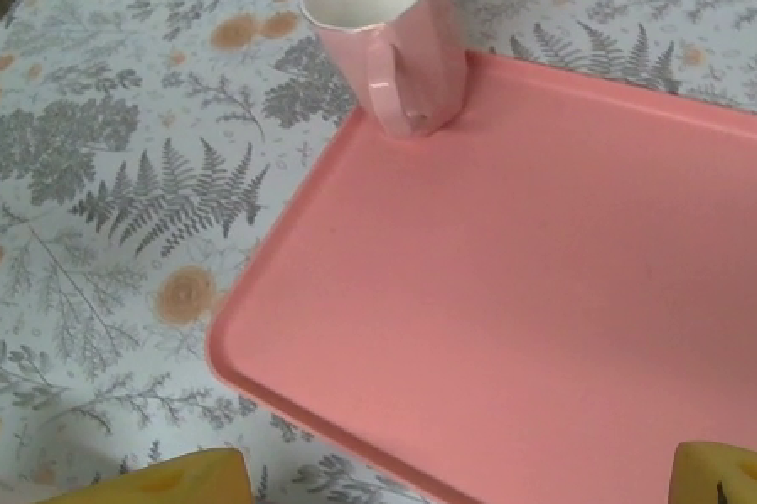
With x growing to the right, is centre_x minus the tray @ (565, 285)'s x greater than zero? -> No
If this image were projected onto a see-through screen, is the tray @ (565, 285) on the right or left for viewers behind the screen? -> Left
If the gripper was sweeping rightward in the camera view to line up with the pale pink ceramic mug and stopped now, which describes its error, stopped short or overshot? -> Overshot
